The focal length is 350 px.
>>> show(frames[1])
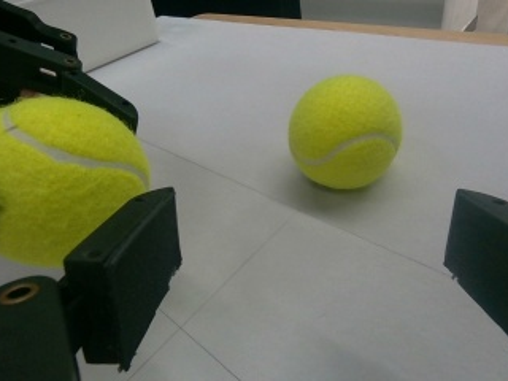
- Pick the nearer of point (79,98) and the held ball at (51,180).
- I'd say the held ball at (51,180).
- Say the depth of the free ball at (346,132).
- Close to 174 mm.
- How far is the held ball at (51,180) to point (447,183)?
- That's roughly 203 mm.
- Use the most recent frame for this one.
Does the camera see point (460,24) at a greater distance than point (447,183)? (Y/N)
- Y
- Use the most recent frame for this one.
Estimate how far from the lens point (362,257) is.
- 174 mm from the camera.
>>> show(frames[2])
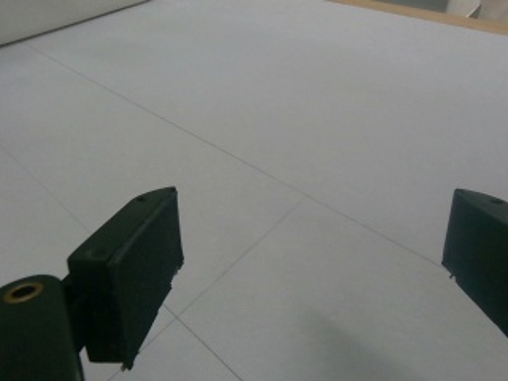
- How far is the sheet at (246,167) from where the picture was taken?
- Maybe 217 mm.
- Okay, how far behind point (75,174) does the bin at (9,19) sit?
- 156 mm more distance.
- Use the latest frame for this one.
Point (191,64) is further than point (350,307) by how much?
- Depth difference is 187 mm.
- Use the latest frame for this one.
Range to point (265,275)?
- Looks like 161 mm.
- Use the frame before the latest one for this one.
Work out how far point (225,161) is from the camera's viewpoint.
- About 263 mm from the camera.
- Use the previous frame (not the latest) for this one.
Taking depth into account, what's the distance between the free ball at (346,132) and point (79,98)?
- My estimate is 130 mm.
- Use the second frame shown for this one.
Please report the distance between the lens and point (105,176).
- 223 mm or so.
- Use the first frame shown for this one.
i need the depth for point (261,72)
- Point (261,72) sits about 382 mm away.
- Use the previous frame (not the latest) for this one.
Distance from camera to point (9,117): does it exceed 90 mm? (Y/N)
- Y
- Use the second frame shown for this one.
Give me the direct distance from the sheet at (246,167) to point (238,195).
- That's roughly 25 mm.
